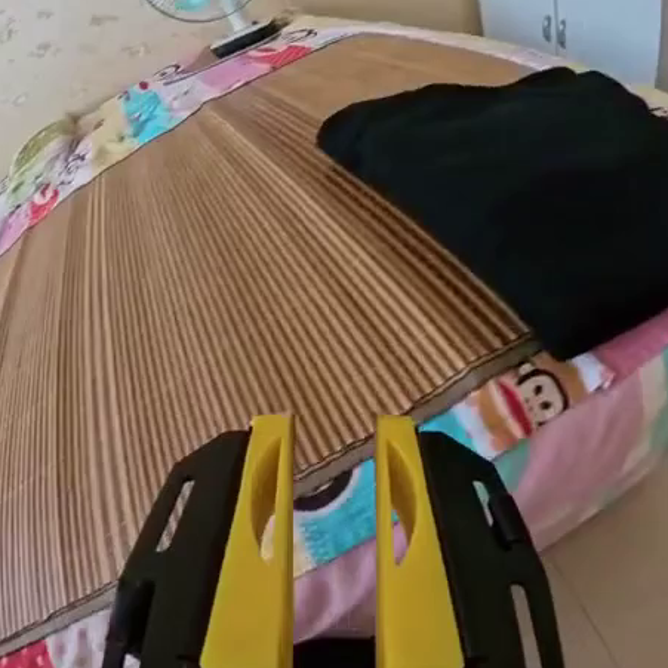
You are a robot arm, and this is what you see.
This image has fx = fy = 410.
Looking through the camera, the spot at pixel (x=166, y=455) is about 270 millimeters away.
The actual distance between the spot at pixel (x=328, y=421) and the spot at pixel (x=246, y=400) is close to 64 millimeters.
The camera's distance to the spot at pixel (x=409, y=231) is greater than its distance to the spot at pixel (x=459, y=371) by 93 millimeters.
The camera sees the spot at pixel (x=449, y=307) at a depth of 274 millimeters.
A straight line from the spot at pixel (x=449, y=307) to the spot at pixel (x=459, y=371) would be 51 millimeters long.
